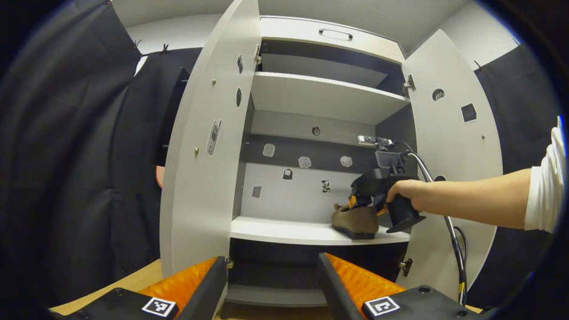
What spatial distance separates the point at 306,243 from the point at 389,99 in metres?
0.513

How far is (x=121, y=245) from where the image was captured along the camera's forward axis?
27.63 inches

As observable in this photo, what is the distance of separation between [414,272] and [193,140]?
1.796 ft

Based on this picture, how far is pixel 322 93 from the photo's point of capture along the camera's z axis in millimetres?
564

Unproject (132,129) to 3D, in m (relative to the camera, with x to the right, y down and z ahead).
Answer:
(-0.816, -0.204, 0.811)

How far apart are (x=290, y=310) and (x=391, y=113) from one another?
2.640 feet

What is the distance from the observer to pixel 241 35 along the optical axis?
0.294 metres

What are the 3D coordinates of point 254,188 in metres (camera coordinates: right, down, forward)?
(-0.108, 0.118, 0.703)

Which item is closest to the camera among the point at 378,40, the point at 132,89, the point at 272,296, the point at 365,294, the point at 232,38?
the point at 365,294

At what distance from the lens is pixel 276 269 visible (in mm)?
549

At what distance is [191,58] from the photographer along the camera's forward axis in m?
0.968

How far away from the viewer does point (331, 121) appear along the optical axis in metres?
0.741

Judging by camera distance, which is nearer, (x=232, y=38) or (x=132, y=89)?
(x=232, y=38)

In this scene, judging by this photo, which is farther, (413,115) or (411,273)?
(413,115)

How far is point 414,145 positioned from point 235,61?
0.504 metres

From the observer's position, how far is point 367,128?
0.747 m

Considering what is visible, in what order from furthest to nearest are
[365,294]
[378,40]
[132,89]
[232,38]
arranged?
[132,89] → [378,40] → [232,38] → [365,294]

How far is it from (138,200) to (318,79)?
41.95 inches

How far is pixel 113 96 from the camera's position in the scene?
697 mm

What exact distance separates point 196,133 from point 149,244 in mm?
1101

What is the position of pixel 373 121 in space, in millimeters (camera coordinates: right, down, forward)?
(354, -174, 710)

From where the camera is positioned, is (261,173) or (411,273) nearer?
(411,273)

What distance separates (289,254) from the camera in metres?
0.618
